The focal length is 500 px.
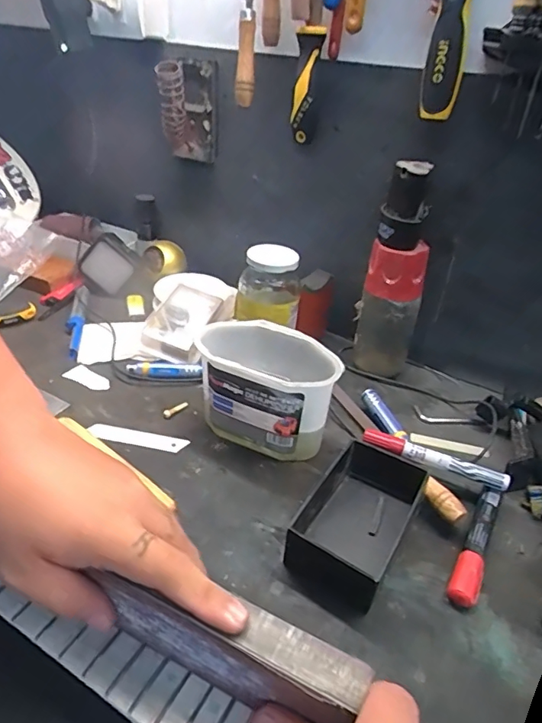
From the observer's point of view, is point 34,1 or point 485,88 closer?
point 485,88

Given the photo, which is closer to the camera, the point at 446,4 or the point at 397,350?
the point at 446,4

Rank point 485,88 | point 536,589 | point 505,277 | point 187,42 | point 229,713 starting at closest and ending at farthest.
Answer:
point 229,713 → point 536,589 → point 485,88 → point 505,277 → point 187,42

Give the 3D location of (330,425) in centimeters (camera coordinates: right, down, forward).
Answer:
(6.5, 7.0, 54.0)

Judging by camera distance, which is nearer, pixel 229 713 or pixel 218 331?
pixel 229 713

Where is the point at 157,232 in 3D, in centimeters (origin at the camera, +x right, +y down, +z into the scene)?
(-17.8, -20.3, 78.3)

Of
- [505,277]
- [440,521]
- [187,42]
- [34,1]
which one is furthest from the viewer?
[34,1]

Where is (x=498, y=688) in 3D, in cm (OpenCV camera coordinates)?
(15.1, 21.6, 32.7)

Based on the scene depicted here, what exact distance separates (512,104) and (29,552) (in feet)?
1.763

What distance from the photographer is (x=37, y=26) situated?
0.792 meters

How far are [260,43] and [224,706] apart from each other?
637mm

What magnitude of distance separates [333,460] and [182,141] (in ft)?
1.565

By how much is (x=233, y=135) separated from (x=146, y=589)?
56.5 centimetres

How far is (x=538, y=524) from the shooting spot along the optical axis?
1.470 ft

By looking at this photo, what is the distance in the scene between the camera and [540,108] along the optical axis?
486mm

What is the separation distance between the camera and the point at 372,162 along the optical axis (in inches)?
22.84

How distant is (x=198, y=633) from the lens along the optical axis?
0.888 feet

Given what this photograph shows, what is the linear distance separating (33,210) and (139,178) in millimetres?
222

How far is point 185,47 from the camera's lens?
24.95 inches

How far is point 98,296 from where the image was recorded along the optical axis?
2.405 ft

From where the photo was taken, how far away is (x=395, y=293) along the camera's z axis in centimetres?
56.1

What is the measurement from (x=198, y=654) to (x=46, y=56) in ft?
2.987

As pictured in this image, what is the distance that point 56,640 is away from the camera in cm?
30.3
